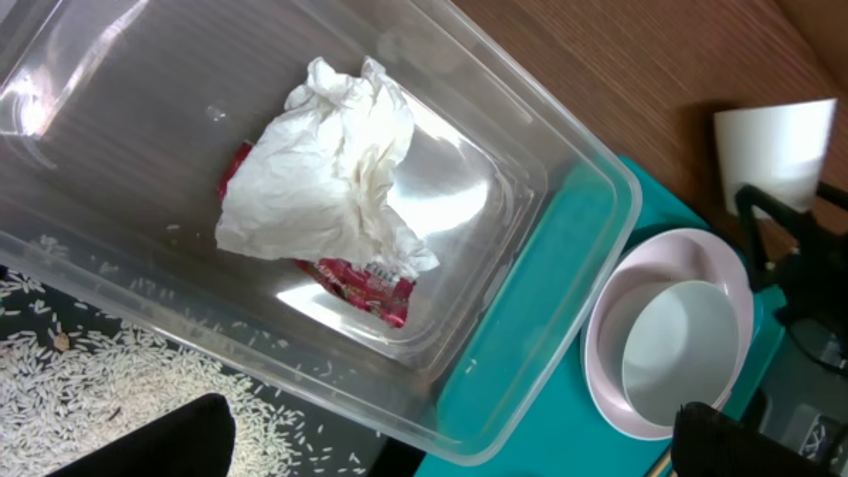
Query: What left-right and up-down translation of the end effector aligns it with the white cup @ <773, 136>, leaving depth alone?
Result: About 23.5 cm right and 0.4 cm up.
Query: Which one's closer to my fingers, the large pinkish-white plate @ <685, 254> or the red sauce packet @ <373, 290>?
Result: The red sauce packet is the nearer one.
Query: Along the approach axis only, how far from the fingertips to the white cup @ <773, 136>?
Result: 27.1 cm more.
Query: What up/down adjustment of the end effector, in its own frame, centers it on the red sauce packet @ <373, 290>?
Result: Shift 7.0 cm down.
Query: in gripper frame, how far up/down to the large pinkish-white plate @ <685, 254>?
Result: The gripper should go 10.1 cm down.
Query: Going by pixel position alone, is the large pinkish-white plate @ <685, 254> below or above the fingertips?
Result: In the photo, the large pinkish-white plate @ <685, 254> is above the fingertips.
